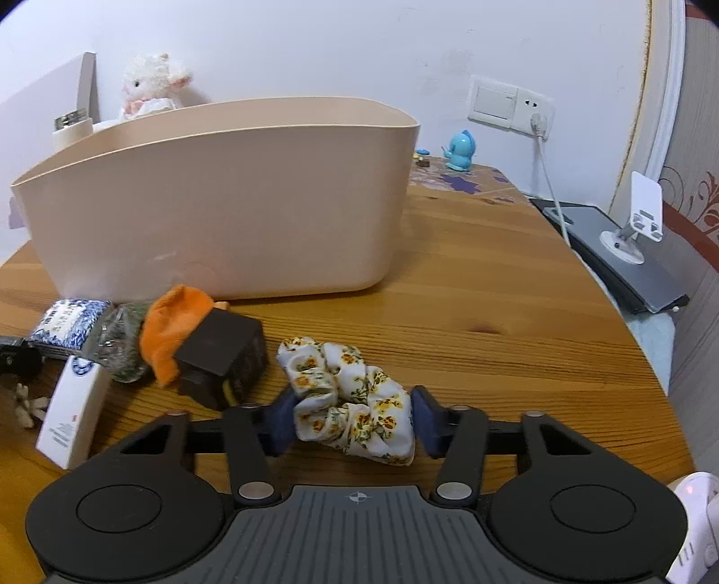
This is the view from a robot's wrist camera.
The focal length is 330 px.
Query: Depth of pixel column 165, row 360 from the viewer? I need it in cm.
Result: About 15.3 centimetres
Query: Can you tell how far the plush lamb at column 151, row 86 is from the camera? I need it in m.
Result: About 0.389 metres
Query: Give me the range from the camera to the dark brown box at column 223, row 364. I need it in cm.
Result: About 14.5 centimetres
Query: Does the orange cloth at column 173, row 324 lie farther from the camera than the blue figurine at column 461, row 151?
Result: No
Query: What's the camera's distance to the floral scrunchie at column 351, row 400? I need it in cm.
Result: About 13.2 centimetres
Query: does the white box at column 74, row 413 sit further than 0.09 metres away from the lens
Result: Yes
